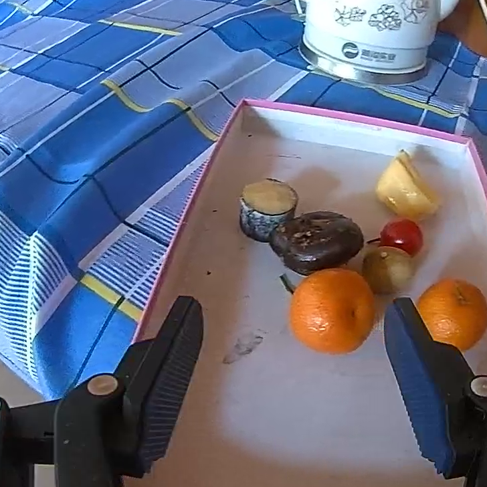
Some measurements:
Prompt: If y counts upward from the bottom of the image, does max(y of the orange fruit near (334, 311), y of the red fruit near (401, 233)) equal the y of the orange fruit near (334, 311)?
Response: No

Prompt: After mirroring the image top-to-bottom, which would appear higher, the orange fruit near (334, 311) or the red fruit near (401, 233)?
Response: The orange fruit

